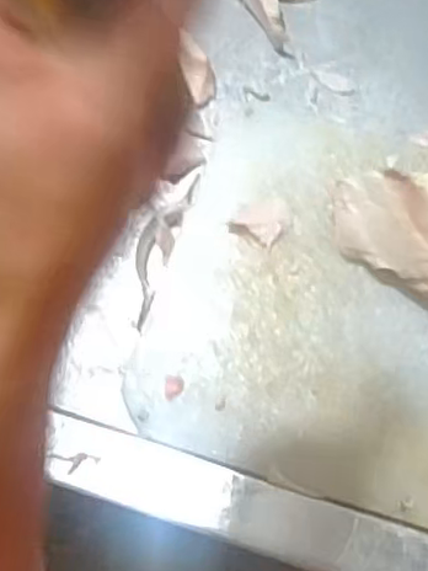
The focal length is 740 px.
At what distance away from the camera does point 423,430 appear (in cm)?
54.7

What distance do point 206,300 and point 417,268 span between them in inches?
6.68

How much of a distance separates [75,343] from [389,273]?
0.848ft

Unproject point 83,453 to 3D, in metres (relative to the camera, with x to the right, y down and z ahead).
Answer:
(-0.098, 0.127, 0.592)

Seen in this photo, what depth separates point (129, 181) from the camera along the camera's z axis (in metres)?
0.213

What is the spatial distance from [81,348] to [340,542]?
25.2cm

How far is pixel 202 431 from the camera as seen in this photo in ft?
1.863

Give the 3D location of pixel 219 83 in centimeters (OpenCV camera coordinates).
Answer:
(0.6, -18.3, 66.5)

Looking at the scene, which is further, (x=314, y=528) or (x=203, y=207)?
(x=203, y=207)

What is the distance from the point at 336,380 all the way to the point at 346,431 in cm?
3.8

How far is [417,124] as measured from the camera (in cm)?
63.1

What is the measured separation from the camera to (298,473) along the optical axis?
553mm

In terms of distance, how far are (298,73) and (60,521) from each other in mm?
946

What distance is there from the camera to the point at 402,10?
668mm

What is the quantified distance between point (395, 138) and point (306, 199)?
0.102 meters

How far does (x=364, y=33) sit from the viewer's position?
664 millimetres

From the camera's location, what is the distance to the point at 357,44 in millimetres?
662

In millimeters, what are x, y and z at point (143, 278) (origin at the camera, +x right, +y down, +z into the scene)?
(-56, -6, 618)

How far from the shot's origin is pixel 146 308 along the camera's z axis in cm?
60.5
